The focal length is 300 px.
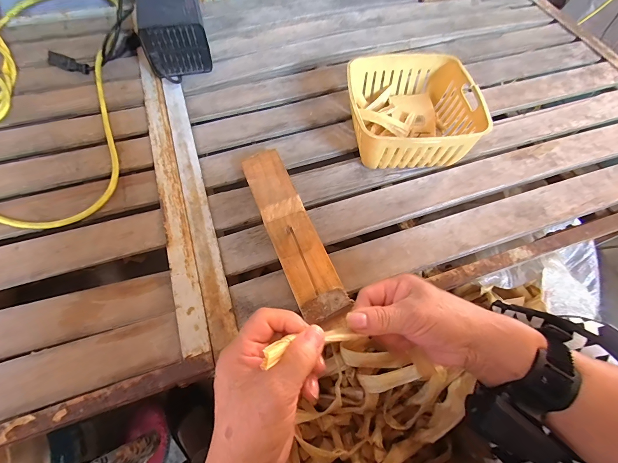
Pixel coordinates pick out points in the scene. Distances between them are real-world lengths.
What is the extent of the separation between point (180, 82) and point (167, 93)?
0.109ft

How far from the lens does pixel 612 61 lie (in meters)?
0.607

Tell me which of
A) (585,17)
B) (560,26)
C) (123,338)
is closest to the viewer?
(123,338)

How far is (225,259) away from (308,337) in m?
0.217

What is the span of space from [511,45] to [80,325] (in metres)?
0.897

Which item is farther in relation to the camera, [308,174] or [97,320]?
[308,174]

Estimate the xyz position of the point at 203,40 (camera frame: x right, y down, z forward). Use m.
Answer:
(-0.181, -0.327, 0.519)

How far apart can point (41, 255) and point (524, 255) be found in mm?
643

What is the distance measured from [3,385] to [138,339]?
13.4 centimetres

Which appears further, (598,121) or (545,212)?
(598,121)

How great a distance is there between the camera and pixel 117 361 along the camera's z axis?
35.0 centimetres

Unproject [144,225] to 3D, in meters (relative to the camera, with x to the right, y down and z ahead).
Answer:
(-0.230, -0.008, 0.423)

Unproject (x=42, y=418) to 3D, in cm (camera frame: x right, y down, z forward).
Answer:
(-27.9, 19.6, 31.6)

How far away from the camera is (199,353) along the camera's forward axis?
35.6 centimetres

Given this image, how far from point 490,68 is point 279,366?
0.656 m

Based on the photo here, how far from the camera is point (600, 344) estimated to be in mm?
299

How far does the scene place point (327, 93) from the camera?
1.842 feet

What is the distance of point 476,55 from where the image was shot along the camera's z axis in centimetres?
60.5

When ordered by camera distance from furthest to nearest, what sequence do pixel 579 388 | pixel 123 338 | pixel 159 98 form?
pixel 159 98 → pixel 123 338 → pixel 579 388

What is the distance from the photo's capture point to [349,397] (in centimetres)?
44.6

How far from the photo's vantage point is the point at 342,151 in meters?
0.491

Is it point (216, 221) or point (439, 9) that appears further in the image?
point (439, 9)

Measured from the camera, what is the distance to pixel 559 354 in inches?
9.76
